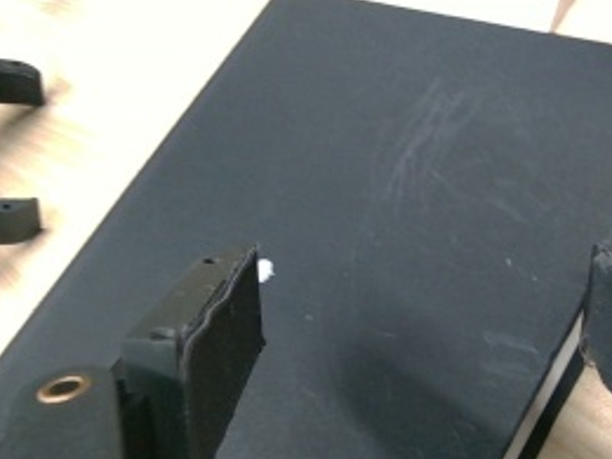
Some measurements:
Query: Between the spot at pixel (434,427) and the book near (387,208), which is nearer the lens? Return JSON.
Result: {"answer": "spot at pixel (434,427)"}
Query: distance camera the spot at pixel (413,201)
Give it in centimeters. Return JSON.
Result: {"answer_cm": 14.3}
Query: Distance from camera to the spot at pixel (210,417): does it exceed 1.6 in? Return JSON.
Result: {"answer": true}
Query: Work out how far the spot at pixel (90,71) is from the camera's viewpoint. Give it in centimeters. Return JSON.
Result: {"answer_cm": 30.9}
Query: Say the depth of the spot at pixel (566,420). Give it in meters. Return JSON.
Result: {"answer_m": 0.120}
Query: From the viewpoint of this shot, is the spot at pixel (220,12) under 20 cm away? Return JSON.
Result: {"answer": false}
